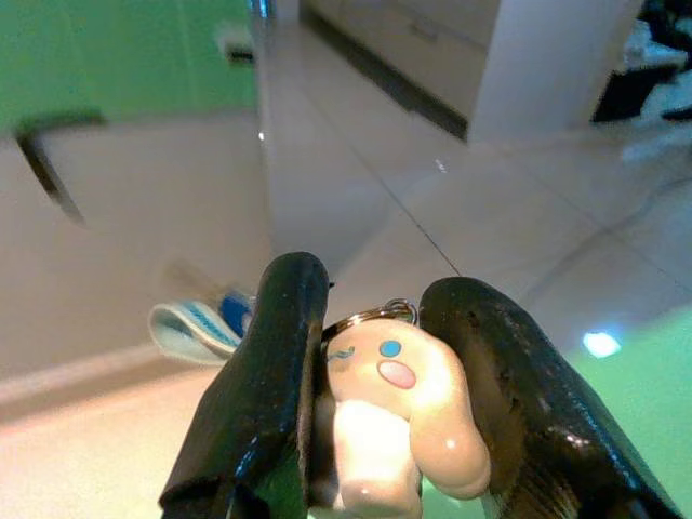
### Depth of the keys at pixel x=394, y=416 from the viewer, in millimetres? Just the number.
73

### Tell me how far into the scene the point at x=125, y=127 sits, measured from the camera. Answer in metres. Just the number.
0.543

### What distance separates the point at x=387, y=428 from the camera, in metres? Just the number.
0.071

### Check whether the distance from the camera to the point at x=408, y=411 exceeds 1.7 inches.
Yes

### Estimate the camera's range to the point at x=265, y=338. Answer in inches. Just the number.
2.6

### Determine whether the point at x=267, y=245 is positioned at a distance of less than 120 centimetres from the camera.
Yes

